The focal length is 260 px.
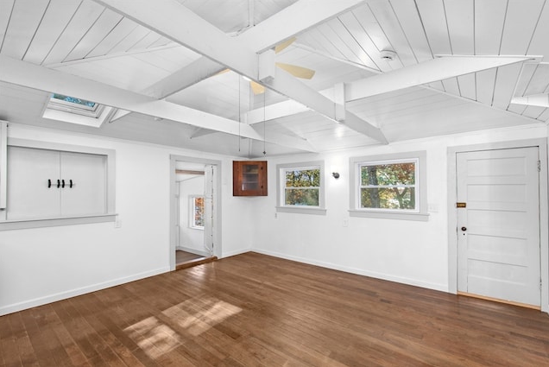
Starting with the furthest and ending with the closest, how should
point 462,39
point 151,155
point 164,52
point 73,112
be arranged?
point 151,155
point 73,112
point 164,52
point 462,39

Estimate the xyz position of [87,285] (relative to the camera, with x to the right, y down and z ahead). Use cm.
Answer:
(-271, 147, 372)

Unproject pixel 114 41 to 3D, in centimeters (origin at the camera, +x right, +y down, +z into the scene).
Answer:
(-106, -94, 171)

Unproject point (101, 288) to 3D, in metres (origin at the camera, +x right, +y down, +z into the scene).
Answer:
(-2.59, 1.58, 3.85)

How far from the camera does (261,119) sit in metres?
3.37

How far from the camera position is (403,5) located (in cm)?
120

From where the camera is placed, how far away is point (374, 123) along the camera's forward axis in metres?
3.71

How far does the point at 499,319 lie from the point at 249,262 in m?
3.89

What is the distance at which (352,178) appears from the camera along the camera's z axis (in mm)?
4703

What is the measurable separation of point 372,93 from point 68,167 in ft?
13.5

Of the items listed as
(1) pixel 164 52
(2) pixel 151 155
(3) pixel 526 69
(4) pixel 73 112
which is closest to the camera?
(3) pixel 526 69

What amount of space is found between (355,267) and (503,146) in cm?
285

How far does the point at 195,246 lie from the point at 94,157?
330 centimetres

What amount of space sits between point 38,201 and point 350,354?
13.7 ft

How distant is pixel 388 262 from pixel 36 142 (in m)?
5.41

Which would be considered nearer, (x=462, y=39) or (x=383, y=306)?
(x=462, y=39)

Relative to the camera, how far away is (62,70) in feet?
6.99

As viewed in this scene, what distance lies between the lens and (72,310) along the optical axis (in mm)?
3186

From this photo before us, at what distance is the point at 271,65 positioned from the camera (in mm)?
1503

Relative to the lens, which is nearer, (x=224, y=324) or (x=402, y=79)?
(x=402, y=79)

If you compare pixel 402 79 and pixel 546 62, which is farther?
pixel 402 79

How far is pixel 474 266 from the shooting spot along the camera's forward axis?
11.9 ft

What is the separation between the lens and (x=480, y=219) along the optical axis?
3576mm
